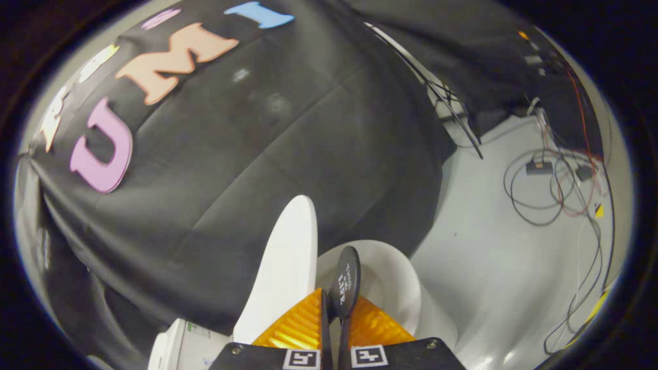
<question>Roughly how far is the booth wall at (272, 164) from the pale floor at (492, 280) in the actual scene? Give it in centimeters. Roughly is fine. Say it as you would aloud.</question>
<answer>Seventy-three centimetres.</answer>
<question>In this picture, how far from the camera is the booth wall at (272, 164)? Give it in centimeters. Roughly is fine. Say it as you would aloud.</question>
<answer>Sixty-one centimetres.</answer>
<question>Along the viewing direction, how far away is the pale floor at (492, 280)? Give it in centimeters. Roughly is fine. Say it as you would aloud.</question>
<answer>Thirty-eight centimetres.</answer>
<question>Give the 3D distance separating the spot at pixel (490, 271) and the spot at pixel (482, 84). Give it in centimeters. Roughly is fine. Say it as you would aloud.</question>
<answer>Ninety-nine centimetres.</answer>
